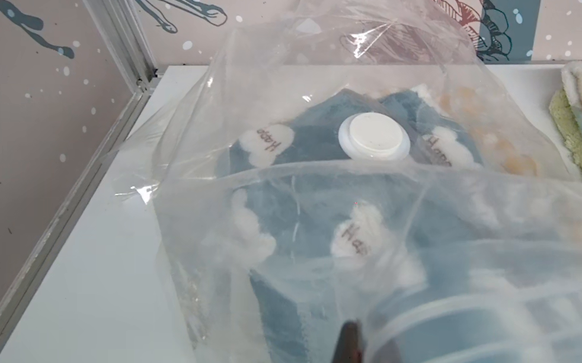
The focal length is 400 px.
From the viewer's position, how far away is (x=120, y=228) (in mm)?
487

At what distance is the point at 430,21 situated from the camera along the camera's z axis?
0.557 metres

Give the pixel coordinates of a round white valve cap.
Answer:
(373, 137)

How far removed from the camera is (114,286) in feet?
1.464

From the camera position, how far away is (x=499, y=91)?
1.648 ft

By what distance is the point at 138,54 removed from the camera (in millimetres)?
669

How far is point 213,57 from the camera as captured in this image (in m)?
0.615

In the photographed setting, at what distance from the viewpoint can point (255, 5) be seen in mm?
593

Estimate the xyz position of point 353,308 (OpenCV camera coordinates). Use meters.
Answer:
(0.045, 0.078, 0.282)

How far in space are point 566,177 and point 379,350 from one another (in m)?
0.430

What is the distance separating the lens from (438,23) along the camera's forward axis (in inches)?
22.02

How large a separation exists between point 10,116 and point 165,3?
24.5cm

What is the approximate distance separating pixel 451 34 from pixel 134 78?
0.518m

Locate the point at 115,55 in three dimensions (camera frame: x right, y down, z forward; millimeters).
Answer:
(-265, -188, 651)
